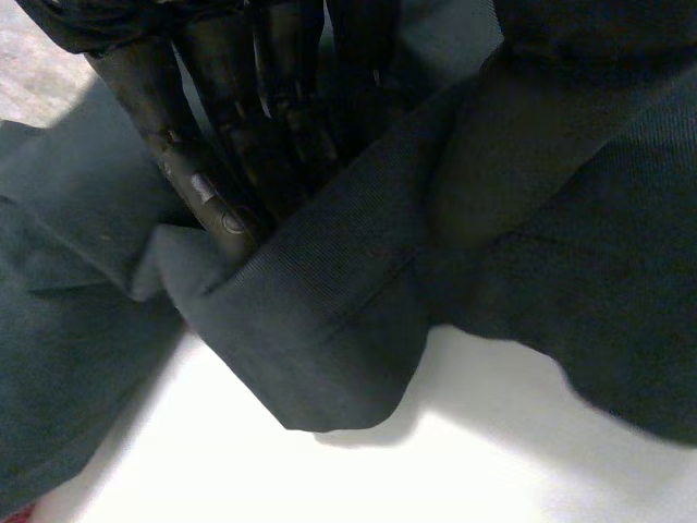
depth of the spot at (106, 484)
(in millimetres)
I'd say 218 millimetres.
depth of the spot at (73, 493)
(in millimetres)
I'd say 228 millimetres.
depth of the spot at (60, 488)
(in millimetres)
I'd say 234 millimetres.
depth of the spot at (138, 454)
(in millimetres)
I'd say 215 millimetres.
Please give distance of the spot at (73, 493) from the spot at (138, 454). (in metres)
0.051 metres
